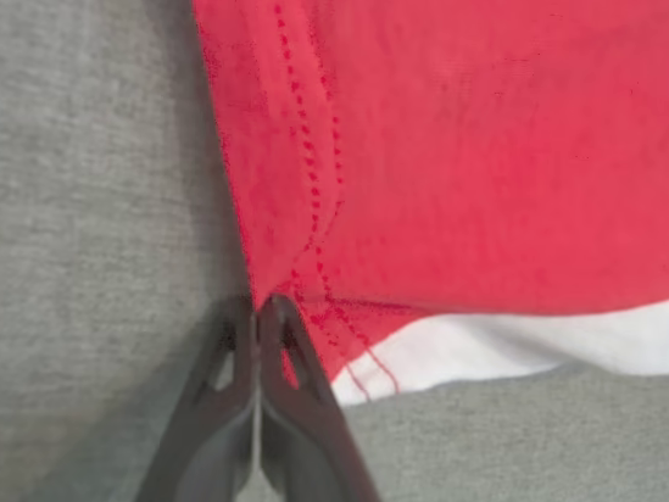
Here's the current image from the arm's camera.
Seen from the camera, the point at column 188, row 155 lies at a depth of 9.1 centimetres.
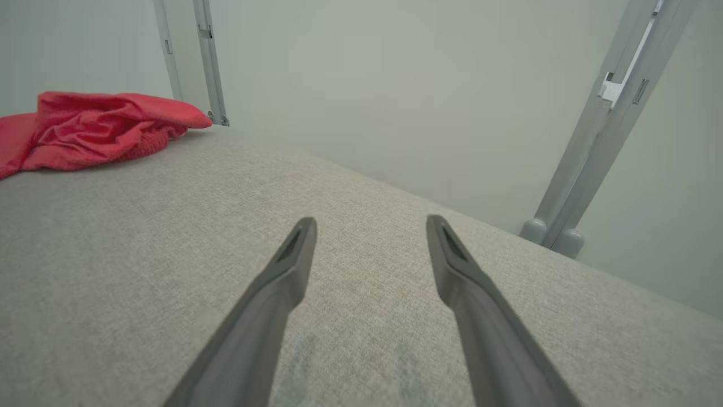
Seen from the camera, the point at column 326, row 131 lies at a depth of 67.6 centimetres.
